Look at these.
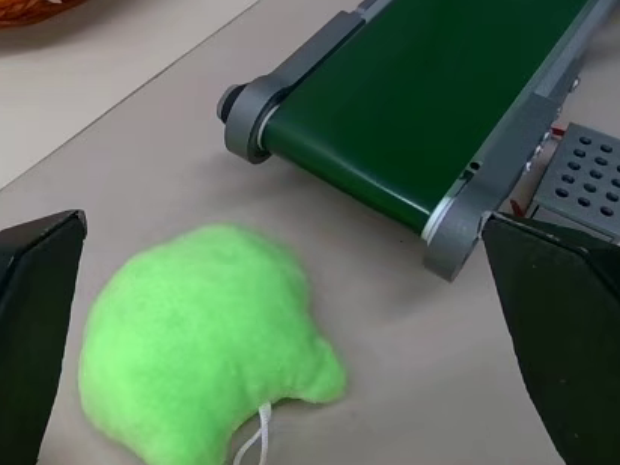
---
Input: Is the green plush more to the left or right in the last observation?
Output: left
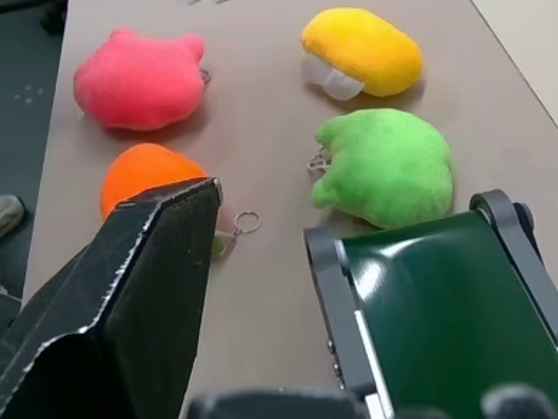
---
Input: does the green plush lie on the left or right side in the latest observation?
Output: right
